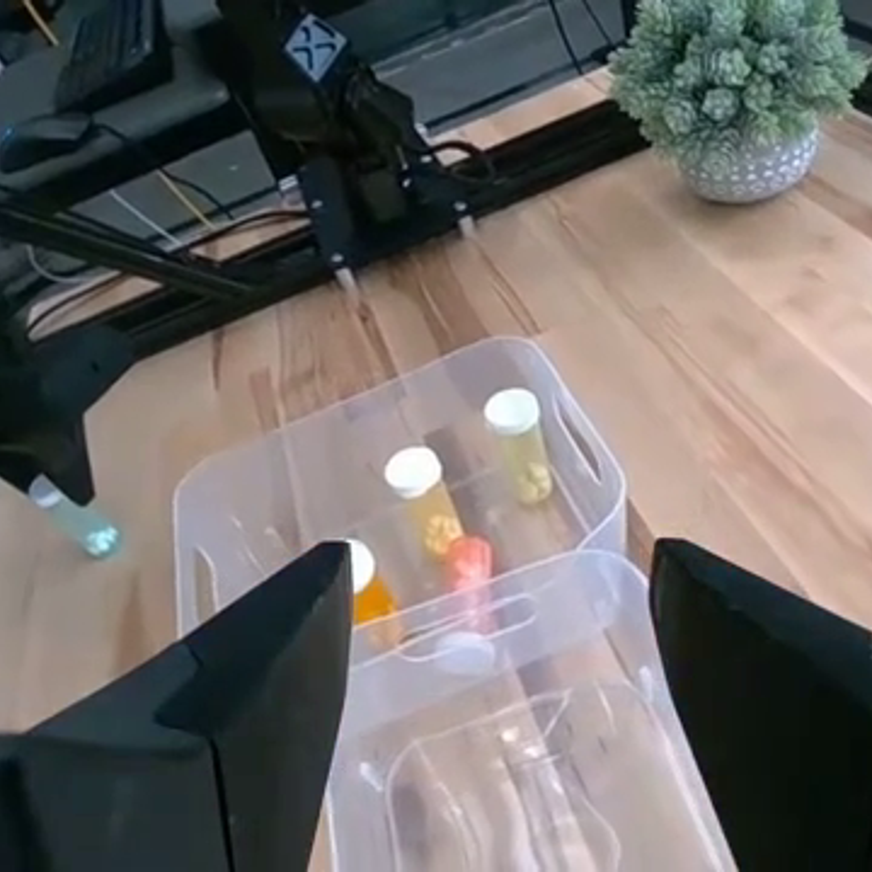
Input: To put a marker next to the white cap at column 412, row 471 on the side farthest from the bottle at column 85, row 524, should it go on the left or right of the white cap at column 412, row 471 in the photo?
Output: right
Input: If the bottle at column 85, row 524 were pushed straight away from the white cap at column 412, row 471, which way would it move from the camera's view, left or right?
Output: left
